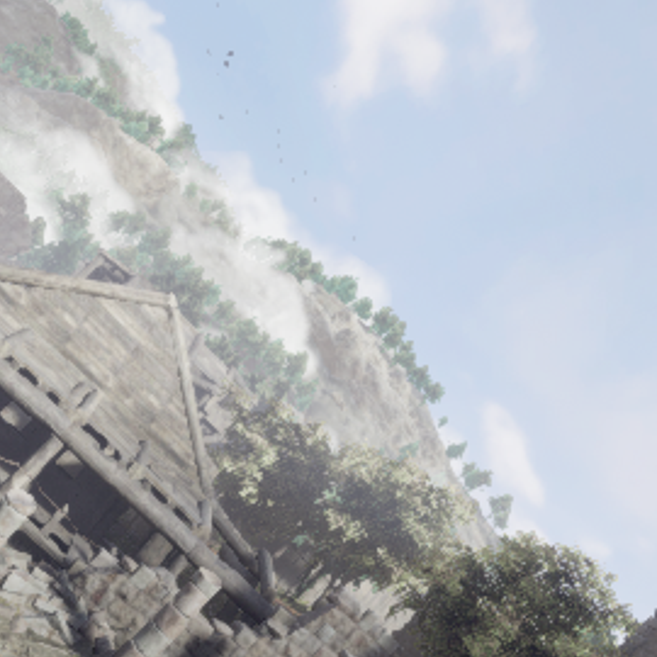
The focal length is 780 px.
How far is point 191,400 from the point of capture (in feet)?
67.4

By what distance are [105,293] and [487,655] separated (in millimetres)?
12818

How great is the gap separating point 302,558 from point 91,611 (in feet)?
107

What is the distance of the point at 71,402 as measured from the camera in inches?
693

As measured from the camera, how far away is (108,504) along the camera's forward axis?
64.5 ft

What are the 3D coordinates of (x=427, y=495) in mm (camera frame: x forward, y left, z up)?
(30659, -3809, -6814)

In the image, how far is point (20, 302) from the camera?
19.6 metres

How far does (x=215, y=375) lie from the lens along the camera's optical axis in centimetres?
4119

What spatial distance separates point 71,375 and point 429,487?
16537mm

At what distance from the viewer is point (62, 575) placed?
15.1 m

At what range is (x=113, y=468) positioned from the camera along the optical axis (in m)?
17.7

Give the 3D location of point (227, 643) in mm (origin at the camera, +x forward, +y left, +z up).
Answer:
(16110, 2239, -7020)

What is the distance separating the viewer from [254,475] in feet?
101

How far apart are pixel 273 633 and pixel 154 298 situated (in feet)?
30.0

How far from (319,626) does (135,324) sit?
9.09 metres

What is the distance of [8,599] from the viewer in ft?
43.1

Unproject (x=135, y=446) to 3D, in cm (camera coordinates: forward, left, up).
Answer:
(1887, 488, -304)

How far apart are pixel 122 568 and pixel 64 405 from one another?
4.30 metres
